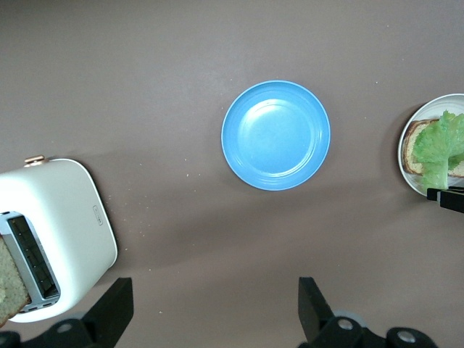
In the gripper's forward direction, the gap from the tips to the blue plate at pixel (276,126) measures 36.7 cm.
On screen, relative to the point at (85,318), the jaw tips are higher.
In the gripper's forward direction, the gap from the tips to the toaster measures 22.9 cm.
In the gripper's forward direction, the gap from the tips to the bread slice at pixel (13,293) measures 21.3 cm.
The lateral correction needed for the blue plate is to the right.
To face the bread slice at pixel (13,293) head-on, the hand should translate 29.7 cm to the left and 11.8 cm down.
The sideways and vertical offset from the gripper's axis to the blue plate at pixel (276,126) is 8.8 cm to the right and 12.4 cm up.
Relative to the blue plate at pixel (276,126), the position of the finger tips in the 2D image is lower.
